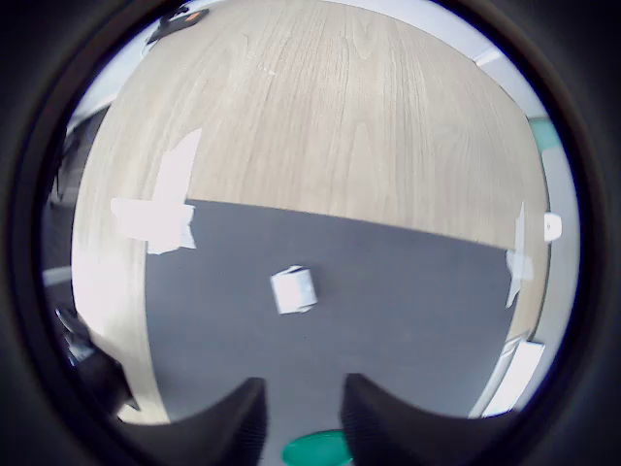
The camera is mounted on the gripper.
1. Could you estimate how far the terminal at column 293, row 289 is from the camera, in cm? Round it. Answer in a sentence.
The camera is separated from the terminal at column 293, row 289 by 17 centimetres.
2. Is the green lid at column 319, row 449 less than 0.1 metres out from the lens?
No.
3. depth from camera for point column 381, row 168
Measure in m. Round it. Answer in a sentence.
The camera sees point column 381, row 168 at a depth of 0.20 metres.
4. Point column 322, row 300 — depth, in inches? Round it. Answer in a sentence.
The estimated depth of point column 322, row 300 from the camera is 7 inches.
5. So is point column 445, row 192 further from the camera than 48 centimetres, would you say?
No.
